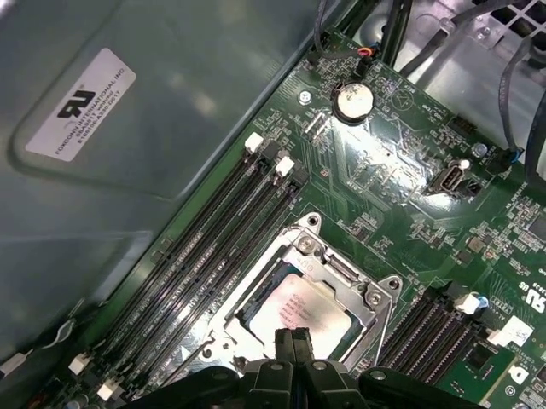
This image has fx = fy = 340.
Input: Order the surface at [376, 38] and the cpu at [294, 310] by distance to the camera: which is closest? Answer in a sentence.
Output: In this photo, of the surface at [376, 38] and the cpu at [294, 310], the one closer to the camera is the cpu at [294, 310].
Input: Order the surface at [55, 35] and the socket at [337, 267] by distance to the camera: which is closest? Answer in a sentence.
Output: In this photo, of the surface at [55, 35] and the socket at [337, 267], the one closer to the camera is the surface at [55, 35].
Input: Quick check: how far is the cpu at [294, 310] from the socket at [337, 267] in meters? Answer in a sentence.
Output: The straight-line distance between the cpu at [294, 310] and the socket at [337, 267] is 0.032 m.
